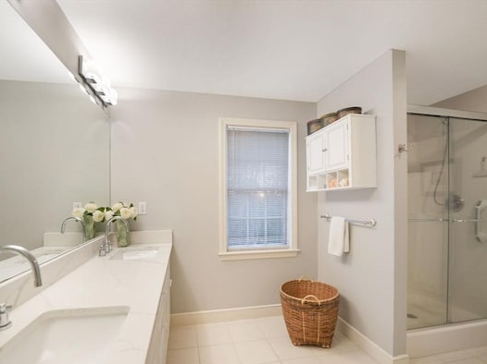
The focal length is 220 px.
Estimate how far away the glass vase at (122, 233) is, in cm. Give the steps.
Endpoints: (121, 218), (123, 247)
Physical size ≈ 25.5 cm
Size in pixels = √((123 − 121)² + (247 − 218)²) = 29 px
Depth = focal length × physical size ÷ size in pixels = 220 × 25.5 ÷ 29 = 193.4 cm
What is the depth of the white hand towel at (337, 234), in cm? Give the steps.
Endpoints: (341, 217), (338, 256)
Physical size ≈ 35.6 cm
Size in pixels = √((341 − 338)² + (256 − 217)²) = 39 px
Depth = focal length × physical size ÷ size in pixels = 220 × 35.6 ÷ 39 = 200.8 cm
